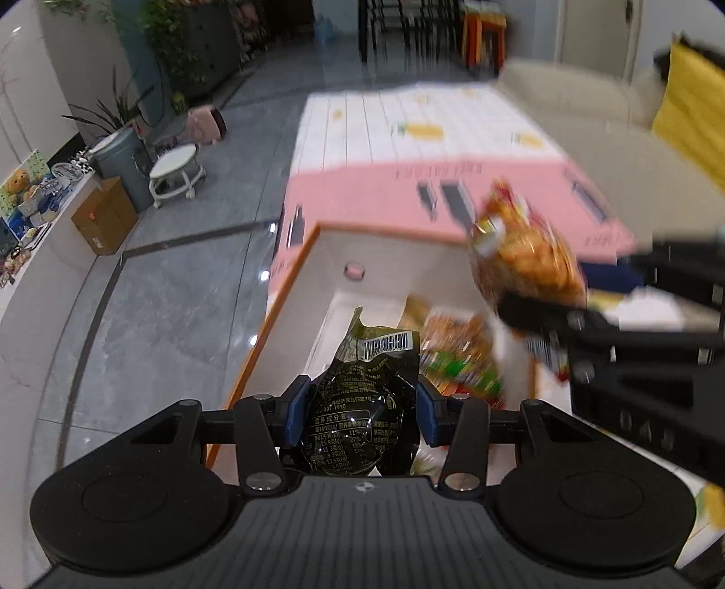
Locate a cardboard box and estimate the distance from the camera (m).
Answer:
(104, 218), 1.026 m

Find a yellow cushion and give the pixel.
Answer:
[689, 109]

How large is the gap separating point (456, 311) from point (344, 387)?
22.8 centimetres

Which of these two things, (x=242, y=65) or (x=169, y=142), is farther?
(x=242, y=65)

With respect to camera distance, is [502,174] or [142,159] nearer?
[502,174]

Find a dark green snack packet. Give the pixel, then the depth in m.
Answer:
(363, 403), 0.126 m

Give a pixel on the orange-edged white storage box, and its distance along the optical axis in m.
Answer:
(290, 290), 0.262 m

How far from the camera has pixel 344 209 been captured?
47.4 cm

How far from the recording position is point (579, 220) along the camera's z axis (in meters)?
0.413

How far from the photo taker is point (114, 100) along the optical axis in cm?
119.9

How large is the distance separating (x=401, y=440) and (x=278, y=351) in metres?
0.157

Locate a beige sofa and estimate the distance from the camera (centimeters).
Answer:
(589, 123), 62.8 centimeters

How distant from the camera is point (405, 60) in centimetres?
231.7

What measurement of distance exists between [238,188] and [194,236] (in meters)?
0.281

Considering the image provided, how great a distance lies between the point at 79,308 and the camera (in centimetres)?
93.8

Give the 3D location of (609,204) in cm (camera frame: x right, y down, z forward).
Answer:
(40.3, -17.0, 43.6)

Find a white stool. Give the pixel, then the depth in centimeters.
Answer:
[175, 168], 111.6 centimeters

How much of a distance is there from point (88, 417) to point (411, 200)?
981mm

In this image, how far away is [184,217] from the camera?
114.8 cm

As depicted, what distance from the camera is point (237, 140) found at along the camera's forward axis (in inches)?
59.33

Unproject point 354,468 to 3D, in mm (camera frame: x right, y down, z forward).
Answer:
(-4, 61, 119)

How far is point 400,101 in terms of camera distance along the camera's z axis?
0.709 meters

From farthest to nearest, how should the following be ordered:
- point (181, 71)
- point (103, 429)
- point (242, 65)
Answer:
point (242, 65) > point (181, 71) > point (103, 429)
